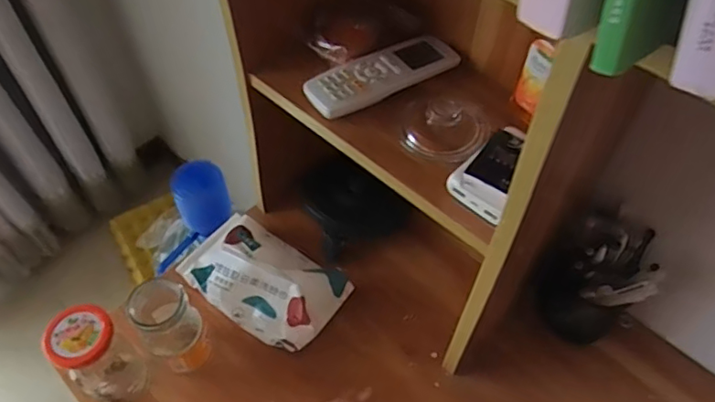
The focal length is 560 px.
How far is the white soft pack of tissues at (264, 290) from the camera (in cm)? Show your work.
Edges: (207, 238), (324, 328)
Physical span across the view ~ 17.0 cm
Apparent span = sqrt((324 - 207)**2 + (328 - 238)**2) = 148 px
Depth = focal length * physical span / apparent span = 560 * 17.0 / 148 = 64.3 cm
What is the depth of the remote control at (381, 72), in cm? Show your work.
Edges: (310, 103), (451, 48)
Physical span across the view ~ 14.6 cm
Apparent span = sqrt((451 - 310)**2 + (103 - 48)**2) = 151 px
Depth = focal length * physical span / apparent span = 560 * 14.6 / 151 = 54.1 cm
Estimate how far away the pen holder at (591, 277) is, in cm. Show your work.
Edges: (593, 211), (593, 342)
Physical span across the view ~ 13.9 cm
Apparent span = 342 - 211 = 131 px
Depth = focal length * physical span / apparent span = 560 * 13.9 / 131 = 59.4 cm
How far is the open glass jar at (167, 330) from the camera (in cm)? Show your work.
Edges: (143, 282), (196, 369)
Physical span across the view ~ 10.4 cm
Apparent span = sqrt((196 - 143)**2 + (369 - 282)**2) = 102 px
Depth = focal length * physical span / apparent span = 560 * 10.4 / 102 = 57.1 cm
